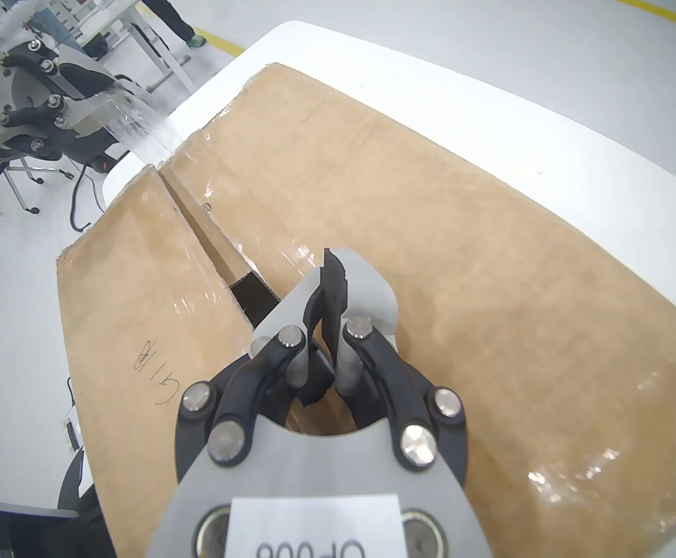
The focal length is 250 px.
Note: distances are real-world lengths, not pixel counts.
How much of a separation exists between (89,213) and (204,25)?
6.382 ft

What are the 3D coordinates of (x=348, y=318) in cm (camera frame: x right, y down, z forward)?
(0.8, 1.7, 9.4)

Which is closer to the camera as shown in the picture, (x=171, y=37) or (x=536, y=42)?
(x=536, y=42)

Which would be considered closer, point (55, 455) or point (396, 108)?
point (396, 108)

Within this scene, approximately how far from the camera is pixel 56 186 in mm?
1962

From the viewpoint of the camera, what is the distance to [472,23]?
1.187 m

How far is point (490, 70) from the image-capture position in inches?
41.77

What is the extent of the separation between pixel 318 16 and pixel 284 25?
5.239 feet

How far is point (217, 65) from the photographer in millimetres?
1767

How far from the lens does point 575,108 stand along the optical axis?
879mm

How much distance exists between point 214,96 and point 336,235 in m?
0.565

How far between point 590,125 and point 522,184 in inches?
42.72

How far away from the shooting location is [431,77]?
34.9 cm

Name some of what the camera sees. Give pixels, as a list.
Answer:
- box (423,211)

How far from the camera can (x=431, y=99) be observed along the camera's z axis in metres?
0.335

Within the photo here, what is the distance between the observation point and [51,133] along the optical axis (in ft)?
0.550

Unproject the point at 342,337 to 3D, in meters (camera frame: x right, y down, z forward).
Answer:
(0.005, 0.022, 0.086)

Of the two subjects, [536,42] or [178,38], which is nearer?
[536,42]
